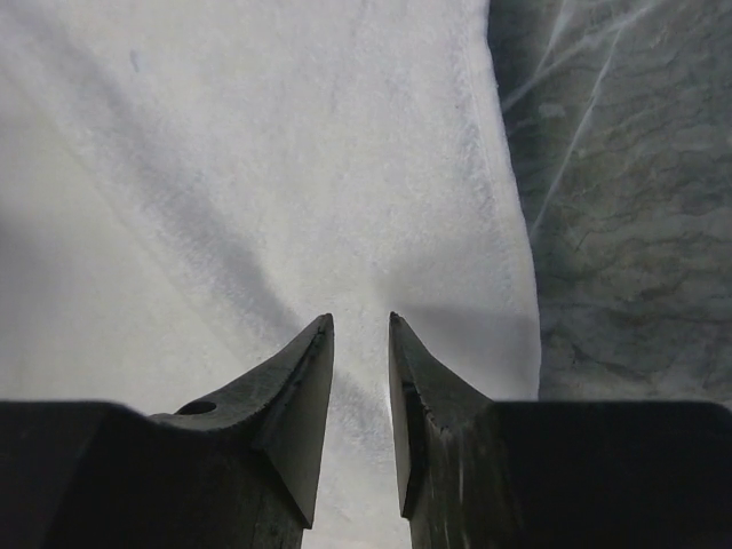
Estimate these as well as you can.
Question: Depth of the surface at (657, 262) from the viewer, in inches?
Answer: 6.2 in

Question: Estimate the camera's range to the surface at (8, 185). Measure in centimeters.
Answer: 26.3 cm

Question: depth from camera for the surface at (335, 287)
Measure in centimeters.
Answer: 18.5 cm

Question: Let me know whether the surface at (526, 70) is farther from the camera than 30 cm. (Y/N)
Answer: N

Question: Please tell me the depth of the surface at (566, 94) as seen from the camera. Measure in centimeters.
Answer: 15.7 cm

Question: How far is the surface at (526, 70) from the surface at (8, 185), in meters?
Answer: 0.291 m

